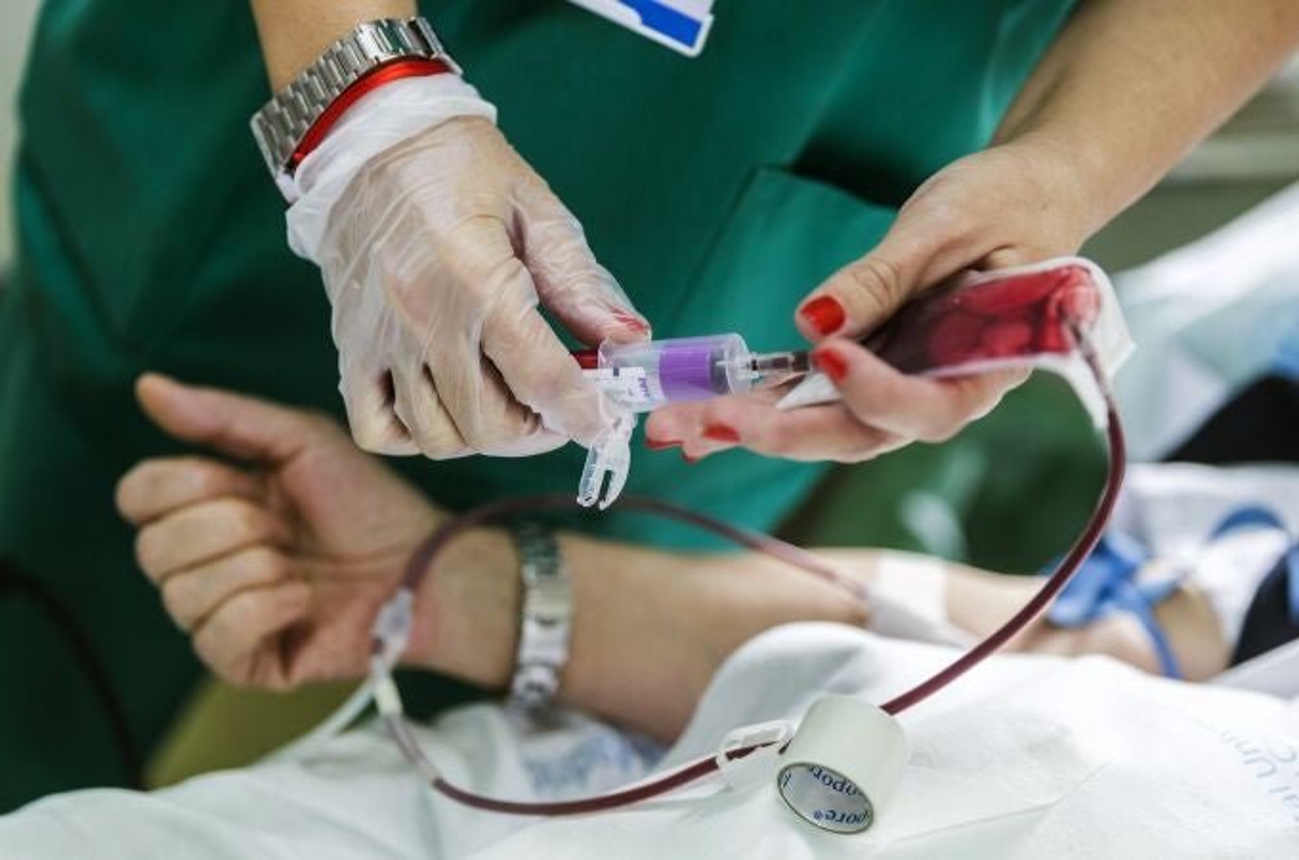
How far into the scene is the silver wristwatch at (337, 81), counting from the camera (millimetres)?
551mm
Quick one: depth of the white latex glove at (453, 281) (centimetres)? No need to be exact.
54cm
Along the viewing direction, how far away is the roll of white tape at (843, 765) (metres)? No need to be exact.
0.53m
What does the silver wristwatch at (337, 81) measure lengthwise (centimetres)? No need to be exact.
6cm
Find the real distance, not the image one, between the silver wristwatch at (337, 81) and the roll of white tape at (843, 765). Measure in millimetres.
242mm
